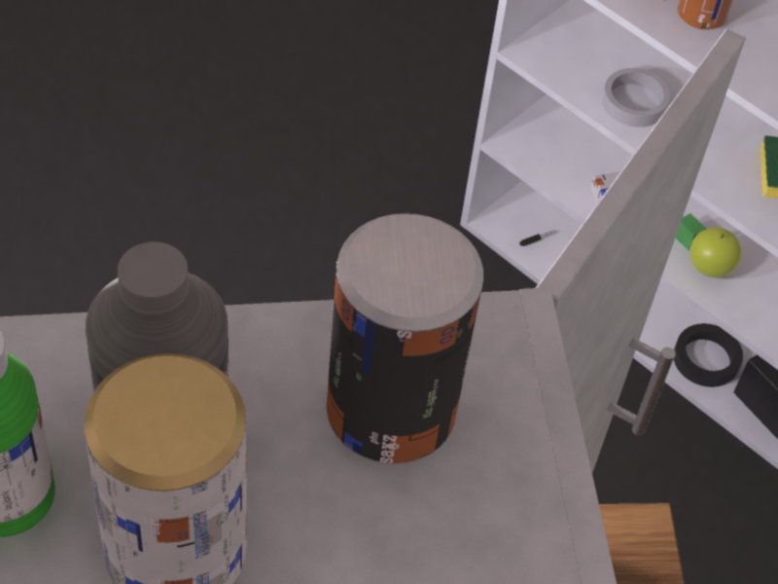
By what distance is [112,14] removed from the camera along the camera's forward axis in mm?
2849

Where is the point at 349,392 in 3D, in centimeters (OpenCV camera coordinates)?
(-1.9, 4.8, 72.9)

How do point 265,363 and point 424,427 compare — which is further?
point 265,363

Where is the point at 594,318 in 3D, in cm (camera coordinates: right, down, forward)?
(13.1, 1.7, 98.3)

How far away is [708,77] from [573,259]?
6.89 inches

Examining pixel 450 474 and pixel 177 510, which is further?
pixel 450 474

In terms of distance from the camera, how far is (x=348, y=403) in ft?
2.417

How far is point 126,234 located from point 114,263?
0.208ft

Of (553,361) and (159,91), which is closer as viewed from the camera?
(553,361)

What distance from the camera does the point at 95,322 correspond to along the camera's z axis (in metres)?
0.686

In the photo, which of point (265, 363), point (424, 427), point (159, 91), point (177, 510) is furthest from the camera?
point (159, 91)

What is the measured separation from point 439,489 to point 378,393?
7.4 centimetres

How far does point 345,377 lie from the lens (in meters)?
0.724

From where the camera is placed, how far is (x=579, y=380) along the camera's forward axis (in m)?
1.053

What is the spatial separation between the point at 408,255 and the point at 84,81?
2153 millimetres

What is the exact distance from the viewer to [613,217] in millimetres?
875

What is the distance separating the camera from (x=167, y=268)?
26.22 inches

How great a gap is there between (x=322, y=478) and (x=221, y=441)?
14.1 cm

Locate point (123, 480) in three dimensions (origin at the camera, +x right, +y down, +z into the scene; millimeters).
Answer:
(-106, 75, 617)

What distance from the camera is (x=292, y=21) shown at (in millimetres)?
2872

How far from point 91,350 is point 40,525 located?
10.3cm

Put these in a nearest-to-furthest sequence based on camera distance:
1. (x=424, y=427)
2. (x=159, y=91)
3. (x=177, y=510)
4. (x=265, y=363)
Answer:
(x=177, y=510) → (x=424, y=427) → (x=265, y=363) → (x=159, y=91)

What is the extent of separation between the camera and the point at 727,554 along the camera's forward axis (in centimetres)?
226.9
